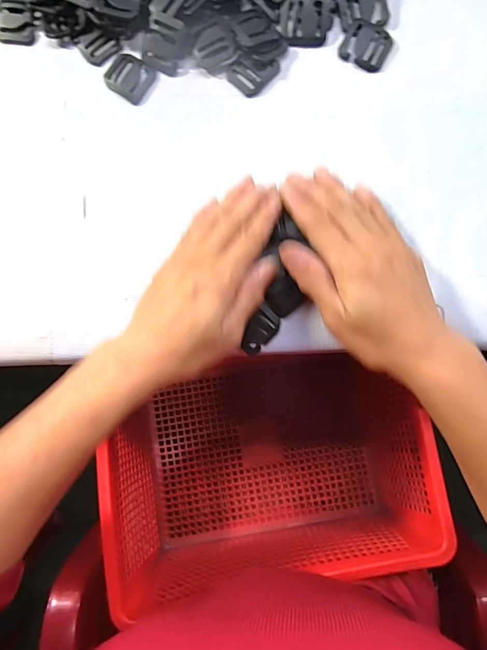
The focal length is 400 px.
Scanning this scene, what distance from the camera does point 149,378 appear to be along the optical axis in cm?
24.6

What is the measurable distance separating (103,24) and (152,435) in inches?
14.93

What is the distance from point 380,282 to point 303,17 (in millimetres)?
211

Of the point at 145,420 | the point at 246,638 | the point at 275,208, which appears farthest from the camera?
the point at 145,420

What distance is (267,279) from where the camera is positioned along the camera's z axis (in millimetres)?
271

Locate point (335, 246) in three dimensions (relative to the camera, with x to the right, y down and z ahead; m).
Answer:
(0.059, -0.050, 0.257)

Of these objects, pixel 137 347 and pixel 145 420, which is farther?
pixel 145 420

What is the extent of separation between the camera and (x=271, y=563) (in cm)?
36.9

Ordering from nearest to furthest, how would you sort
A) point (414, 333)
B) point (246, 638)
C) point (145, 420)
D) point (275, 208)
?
point (246, 638) < point (414, 333) < point (275, 208) < point (145, 420)

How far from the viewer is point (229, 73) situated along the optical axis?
305mm

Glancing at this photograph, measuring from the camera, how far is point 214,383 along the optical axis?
18.37 inches

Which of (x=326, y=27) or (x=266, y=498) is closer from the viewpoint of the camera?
(x=326, y=27)

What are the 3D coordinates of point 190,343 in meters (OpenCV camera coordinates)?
(-0.032, 0.012, 0.248)

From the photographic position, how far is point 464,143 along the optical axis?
29.5 centimetres

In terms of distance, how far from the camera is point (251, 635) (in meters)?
0.193

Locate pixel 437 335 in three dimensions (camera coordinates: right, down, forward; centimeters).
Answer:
(11.7, 0.6, 24.4)

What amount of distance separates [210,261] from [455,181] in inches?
7.57

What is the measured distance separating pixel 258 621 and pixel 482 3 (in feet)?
1.432

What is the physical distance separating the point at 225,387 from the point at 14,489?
0.850 ft

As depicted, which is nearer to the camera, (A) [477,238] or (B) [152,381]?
(B) [152,381]

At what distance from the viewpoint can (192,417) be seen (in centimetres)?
46.2

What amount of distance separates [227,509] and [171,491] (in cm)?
6.5

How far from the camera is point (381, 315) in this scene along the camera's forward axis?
0.786 ft
